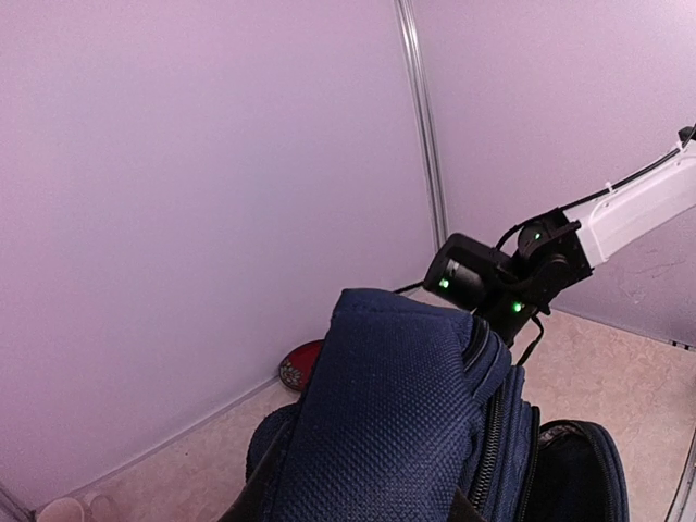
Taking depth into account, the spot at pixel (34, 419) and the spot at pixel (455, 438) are 70.4 cm apart.
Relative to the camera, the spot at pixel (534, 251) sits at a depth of 33.9 cm.
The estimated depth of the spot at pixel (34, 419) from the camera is 45.0 cm.
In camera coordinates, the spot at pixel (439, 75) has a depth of 81.8 cm.
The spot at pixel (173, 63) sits 50.4 cm from the camera.
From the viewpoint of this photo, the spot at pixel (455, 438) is 6.6 cm away.
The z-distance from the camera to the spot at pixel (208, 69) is 54.5 cm.
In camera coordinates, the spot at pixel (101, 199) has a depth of 48.6 cm.
